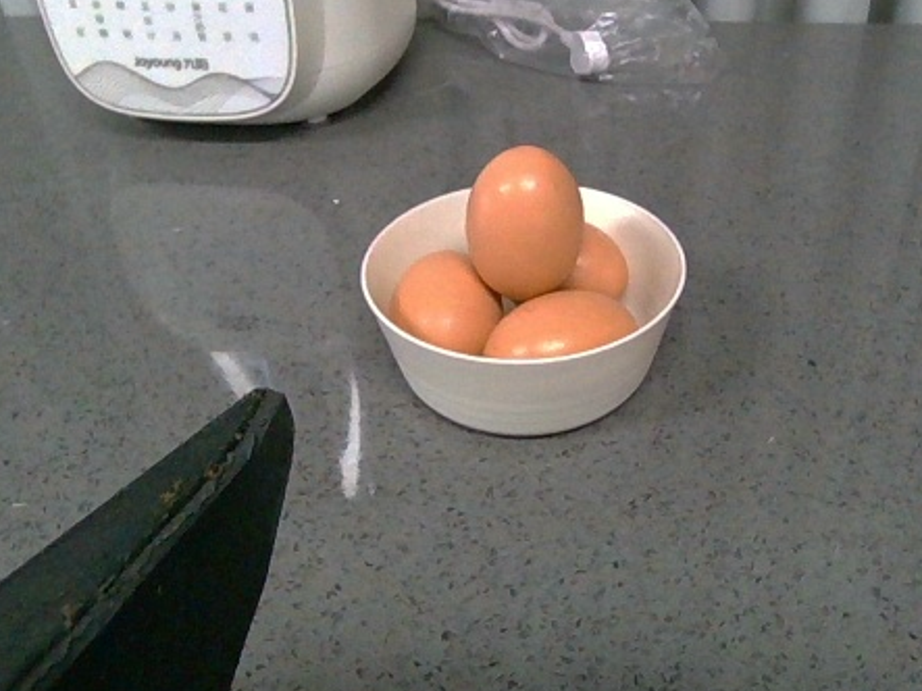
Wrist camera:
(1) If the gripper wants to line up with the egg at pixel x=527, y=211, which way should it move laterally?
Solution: left
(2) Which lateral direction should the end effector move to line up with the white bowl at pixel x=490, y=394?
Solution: left
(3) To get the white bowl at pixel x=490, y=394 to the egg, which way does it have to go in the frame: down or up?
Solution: up
